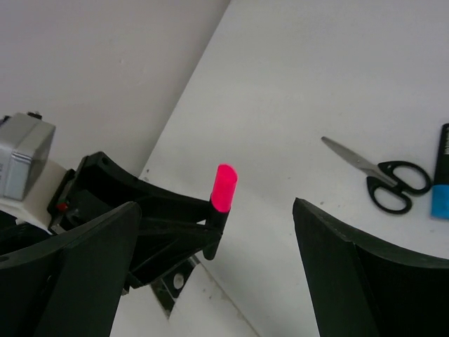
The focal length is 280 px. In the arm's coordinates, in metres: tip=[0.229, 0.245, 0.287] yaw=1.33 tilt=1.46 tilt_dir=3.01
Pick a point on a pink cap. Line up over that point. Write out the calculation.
Pink cap: pixel (226, 177)
Spot straight below the gripper: (376, 272)
Error right in the image ~ -0.034 m
Error up in the image ~ 0.051 m
Image right, in the arm's axes = (cos(yaw), sin(yaw)) = (cos(1.33), sin(1.33)) = (0.238, 0.971)
Image up, in the arm's axes = (-sin(yaw), cos(yaw)) = (-0.971, 0.238)
Move = error right * image right + error up * image up = -0.034 * (0.238, 0.971) + 0.051 * (-0.971, 0.238) = (-0.058, -0.021) m
Goal = tip + move = (0.229, 0.245) + (-0.058, -0.021) = (0.171, 0.224) m
Length of the move = sqrt((-0.058)**2 + (-0.021)**2) = 0.062 m
Lined up to begin with (within 0.02 m)? 0.062 >= 0.02, so no
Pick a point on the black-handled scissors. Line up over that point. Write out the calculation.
Black-handled scissors: pixel (381, 175)
Spot straight below the gripper: (376, 272)
Error right in the image ~ 0.039 m
Error up in the image ~ 0.108 m
Image right, in the arm's axes = (cos(yaw), sin(yaw)) = (cos(1.33), sin(1.33)) = (0.238, 0.971)
Image up, in the arm's axes = (-sin(yaw), cos(yaw)) = (-0.971, 0.238)
Move = error right * image right + error up * image up = 0.039 * (0.238, 0.971) + 0.108 * (-0.971, 0.238) = (-0.096, 0.064) m
Goal = tip + move = (0.229, 0.245) + (-0.096, 0.064) = (0.133, 0.309) m
Length of the move = sqrt((-0.096)**2 + 0.064**2) = 0.115 m
Lined up to begin with (within 0.02 m)? 0.115 >= 0.02, so no
